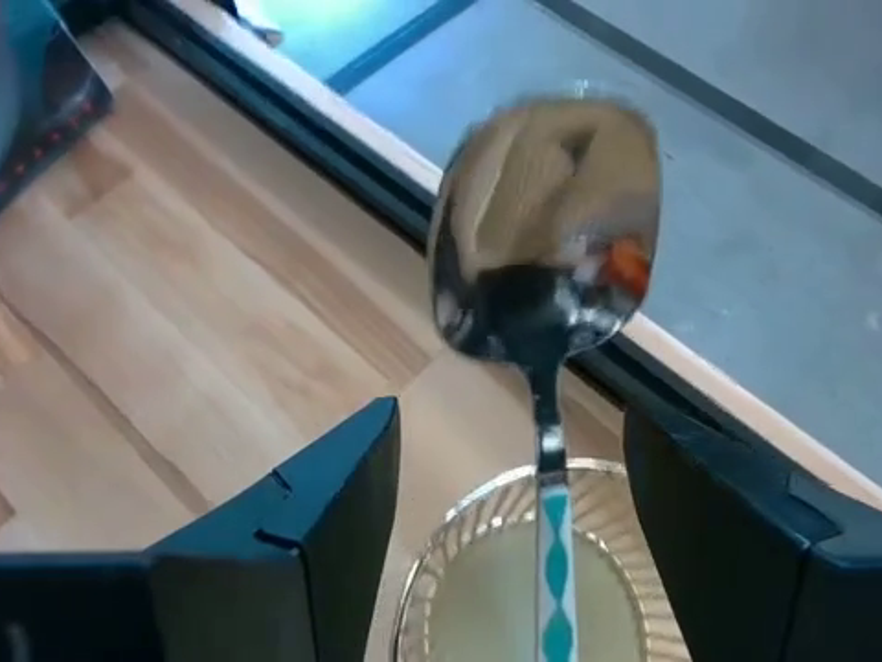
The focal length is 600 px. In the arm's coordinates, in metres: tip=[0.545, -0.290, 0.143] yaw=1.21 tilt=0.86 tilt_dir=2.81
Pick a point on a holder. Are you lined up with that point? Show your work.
Holder: at (491, 589)
Spot straight below the gripper: (508, 554)
Offset right in the image ≈ -0.007 m
Offset up in the image ≈ -0.012 m
Image right, in the arm's axes = (cos(yaw), sin(yaw)) = (cos(1.21), sin(1.21)) = (0.353, 0.936)
Image up, in the arm's axes = (-sin(yaw), cos(yaw)) = (-0.936, 0.353)
Move = offset right * image right + offset up * image up = -0.007 * (0.353, 0.936) + (-0.012) * (-0.936, 0.353) = (0.009, -0.011) m
Target = tip + move = (0.545, -0.290) + (0.009, -0.011) = (0.554, -0.301) m
Distance to move = sqrt(0.009^2 + (-0.011)^2) = 0.014 m
Lined up (within 0.02 m)? 0.014 < 0.02, so yes
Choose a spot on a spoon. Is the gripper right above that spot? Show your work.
Spoon: at (541, 293)
Spot straight below the gripper: (508, 554)
Offset right in the image ≈ 0.006 m
Offset up in the image ≈ 0.036 m
Image right, in the arm's axes = (cos(yaw), sin(yaw)) = (cos(1.21), sin(1.21)) = (0.353, 0.936)
Image up, in the arm's axes = (-sin(yaw), cos(yaw)) = (-0.936, 0.353)
Move = offset right * image right + offset up * image up = 0.006 * (0.353, 0.936) + 0.036 * (-0.936, 0.353) = (-0.032, 0.018) m
Target = tip + move = (0.545, -0.290) + (-0.032, 0.018) = (0.513, -0.272) m
Distance to move = sqrt((-0.032)^2 + 0.018^2) = 0.037 m
Lined up (within 0.02 m)? 0.037 >= 0.02, so no
